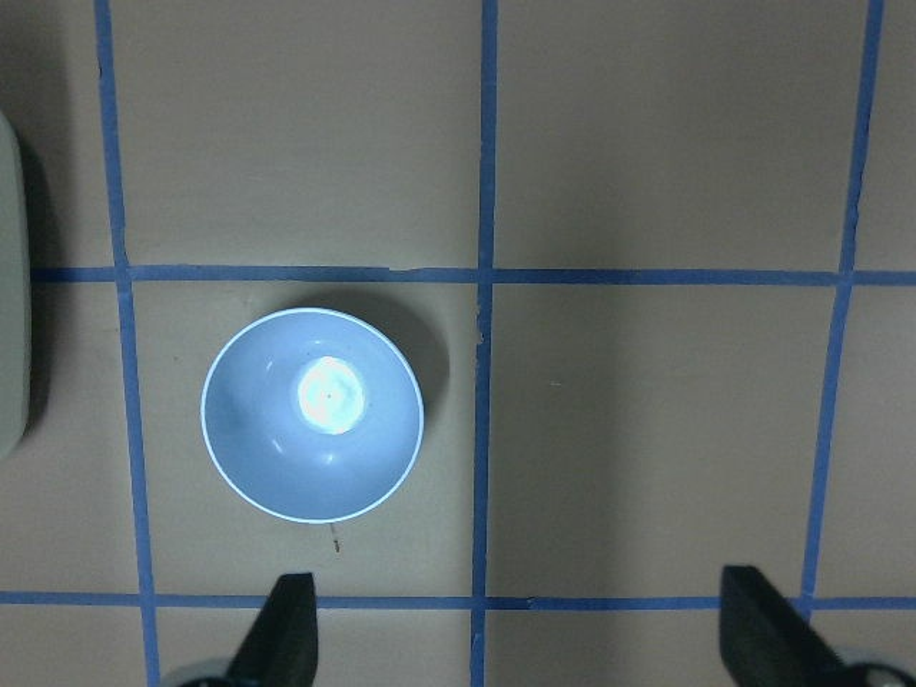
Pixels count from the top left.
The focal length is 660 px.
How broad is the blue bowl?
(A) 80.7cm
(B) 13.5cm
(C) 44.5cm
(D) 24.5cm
(B) 13.5cm
